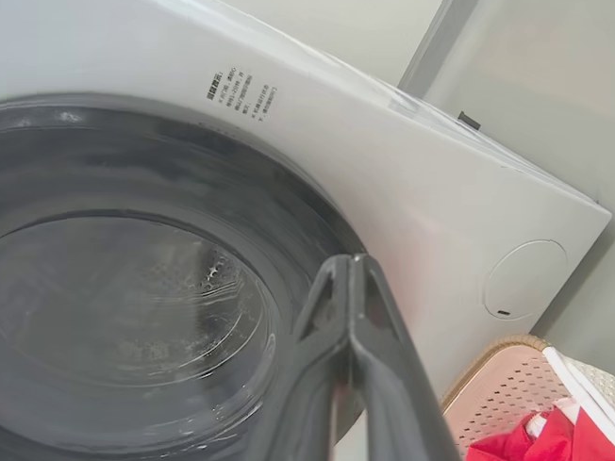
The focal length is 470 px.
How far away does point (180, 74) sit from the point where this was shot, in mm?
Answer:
358 mm.
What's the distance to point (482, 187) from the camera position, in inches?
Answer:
17.2 in.
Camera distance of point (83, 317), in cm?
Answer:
48.2 cm.
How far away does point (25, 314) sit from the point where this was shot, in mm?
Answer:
458 mm.
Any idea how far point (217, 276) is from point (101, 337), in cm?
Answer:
13.9 cm.
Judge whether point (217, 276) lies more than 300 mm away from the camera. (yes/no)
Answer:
Yes.
